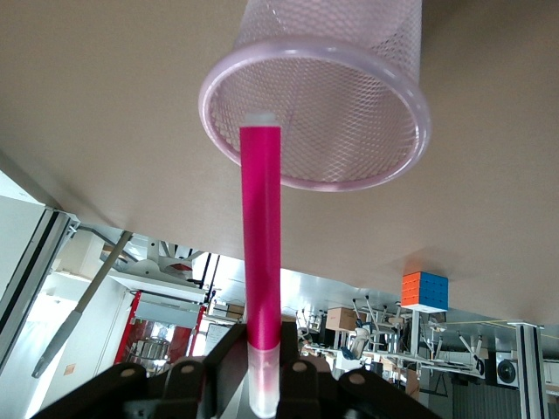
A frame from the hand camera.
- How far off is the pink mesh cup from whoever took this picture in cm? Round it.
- 17 centimetres
